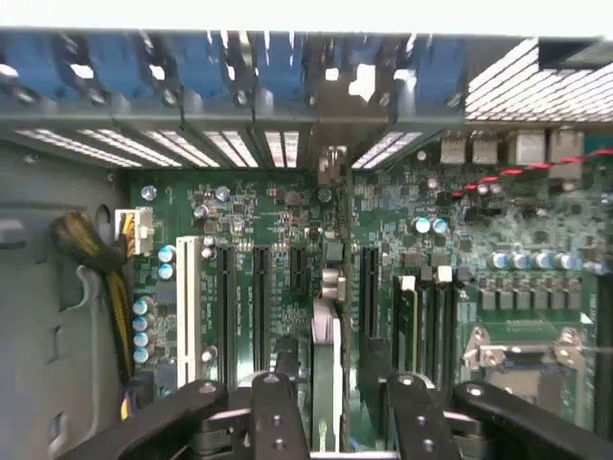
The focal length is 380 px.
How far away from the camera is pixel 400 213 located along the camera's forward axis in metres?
0.22

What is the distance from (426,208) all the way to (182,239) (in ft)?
0.45

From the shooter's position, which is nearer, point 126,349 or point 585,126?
point 585,126

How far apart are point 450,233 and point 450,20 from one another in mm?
167

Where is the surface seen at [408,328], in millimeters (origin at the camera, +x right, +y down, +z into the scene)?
(54, 49, 198)

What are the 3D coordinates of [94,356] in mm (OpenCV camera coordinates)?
(-106, 61, 187)

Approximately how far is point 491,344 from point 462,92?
0.17 metres

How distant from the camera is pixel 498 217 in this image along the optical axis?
22.0cm

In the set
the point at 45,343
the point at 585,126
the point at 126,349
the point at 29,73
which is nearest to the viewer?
the point at 29,73

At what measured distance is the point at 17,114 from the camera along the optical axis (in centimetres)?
10.6

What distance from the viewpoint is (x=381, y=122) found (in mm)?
111

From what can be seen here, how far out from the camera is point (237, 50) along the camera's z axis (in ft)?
0.32

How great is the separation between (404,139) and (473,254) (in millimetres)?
116

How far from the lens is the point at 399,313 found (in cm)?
20.9

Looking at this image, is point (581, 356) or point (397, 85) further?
point (581, 356)

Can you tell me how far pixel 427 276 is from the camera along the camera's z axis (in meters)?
0.20

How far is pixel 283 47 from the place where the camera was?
0.09m

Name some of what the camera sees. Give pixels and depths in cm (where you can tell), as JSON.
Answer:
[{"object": "green motherboard", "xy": [248, 211], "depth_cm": 21.5}, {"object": "gpu", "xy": [326, 350]}]
